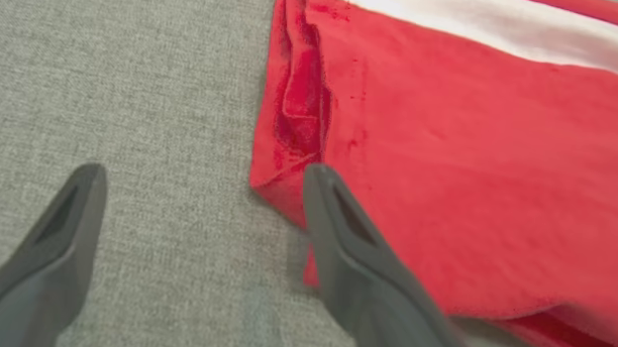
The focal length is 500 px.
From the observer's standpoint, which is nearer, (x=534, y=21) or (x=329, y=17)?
(x=329, y=17)

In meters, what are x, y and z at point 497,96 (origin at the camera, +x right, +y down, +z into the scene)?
(0.065, -0.028, 0.194)

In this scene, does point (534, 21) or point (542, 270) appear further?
point (534, 21)

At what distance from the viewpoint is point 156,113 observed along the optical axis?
148 mm

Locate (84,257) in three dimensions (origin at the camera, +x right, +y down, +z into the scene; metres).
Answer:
(-0.038, 0.015, 0.080)

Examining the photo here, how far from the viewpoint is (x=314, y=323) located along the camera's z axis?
13.1cm

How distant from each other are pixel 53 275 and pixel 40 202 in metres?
0.059

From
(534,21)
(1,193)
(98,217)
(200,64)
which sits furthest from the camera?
(534,21)

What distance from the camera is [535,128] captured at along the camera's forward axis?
18.8 cm

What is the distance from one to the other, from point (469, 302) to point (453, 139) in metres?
0.055

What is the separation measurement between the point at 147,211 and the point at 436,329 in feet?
0.268

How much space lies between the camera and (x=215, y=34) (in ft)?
0.577

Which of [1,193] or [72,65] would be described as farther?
[72,65]

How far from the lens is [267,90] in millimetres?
165

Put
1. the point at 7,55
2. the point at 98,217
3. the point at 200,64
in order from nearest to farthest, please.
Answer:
the point at 98,217
the point at 7,55
the point at 200,64

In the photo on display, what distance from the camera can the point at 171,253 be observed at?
0.413 ft

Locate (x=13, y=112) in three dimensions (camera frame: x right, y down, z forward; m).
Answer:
(-0.086, -0.018, 0.130)

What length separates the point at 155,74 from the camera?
0.156 metres

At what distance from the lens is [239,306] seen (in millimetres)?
126

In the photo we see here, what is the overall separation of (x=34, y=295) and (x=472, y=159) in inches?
5.40

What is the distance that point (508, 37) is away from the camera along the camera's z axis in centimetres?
21.5

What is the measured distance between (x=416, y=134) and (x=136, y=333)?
106mm

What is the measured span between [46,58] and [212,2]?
0.070 meters
